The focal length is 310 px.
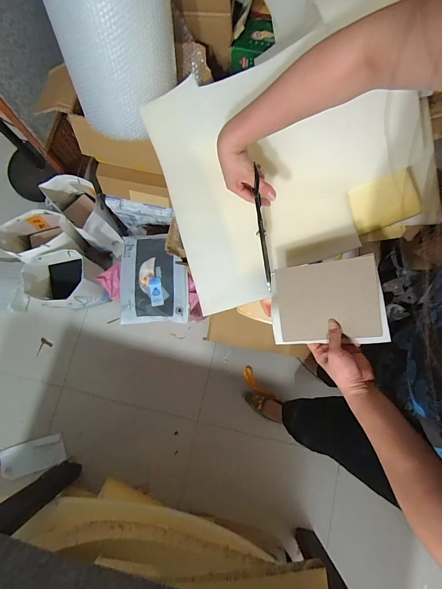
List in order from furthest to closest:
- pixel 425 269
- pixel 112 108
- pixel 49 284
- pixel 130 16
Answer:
pixel 49 284, pixel 425 269, pixel 112 108, pixel 130 16

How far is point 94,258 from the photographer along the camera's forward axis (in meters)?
1.33

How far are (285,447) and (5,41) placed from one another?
66.89 inches

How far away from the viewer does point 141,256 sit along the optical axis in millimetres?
1070

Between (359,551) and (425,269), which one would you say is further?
(359,551)

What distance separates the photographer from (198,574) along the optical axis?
2.635 ft

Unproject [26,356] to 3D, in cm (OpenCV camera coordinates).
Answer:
(-81.6, 26.0, 128.3)

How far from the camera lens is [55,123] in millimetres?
1131

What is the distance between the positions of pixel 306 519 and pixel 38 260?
1.43 metres

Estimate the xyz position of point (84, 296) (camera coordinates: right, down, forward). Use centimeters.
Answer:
(-51.5, 0.6, 115.2)

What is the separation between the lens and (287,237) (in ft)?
2.06

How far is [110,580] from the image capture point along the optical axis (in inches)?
23.43

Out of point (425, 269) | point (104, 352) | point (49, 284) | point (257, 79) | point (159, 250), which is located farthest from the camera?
point (104, 352)

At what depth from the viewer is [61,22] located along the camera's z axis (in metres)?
0.60

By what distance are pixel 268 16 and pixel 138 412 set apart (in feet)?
4.42

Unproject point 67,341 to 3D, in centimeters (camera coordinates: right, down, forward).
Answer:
(-68.1, 20.8, 134.9)

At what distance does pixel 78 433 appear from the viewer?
1.27 metres

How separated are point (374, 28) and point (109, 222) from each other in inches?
41.49

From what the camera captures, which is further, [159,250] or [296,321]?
[159,250]

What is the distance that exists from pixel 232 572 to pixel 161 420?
0.57 meters

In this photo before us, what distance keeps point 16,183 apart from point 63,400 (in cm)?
102.0

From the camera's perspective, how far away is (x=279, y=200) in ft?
2.10

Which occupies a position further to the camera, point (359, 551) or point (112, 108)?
point (359, 551)
